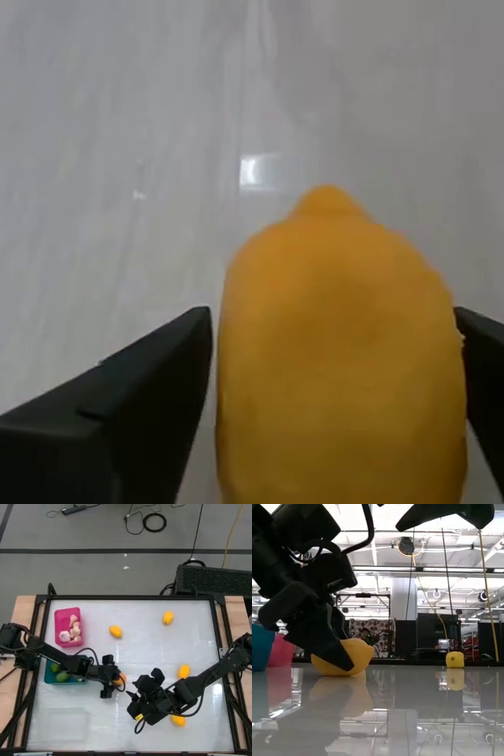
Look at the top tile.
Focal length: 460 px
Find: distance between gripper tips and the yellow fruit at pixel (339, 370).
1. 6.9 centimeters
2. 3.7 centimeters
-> 2
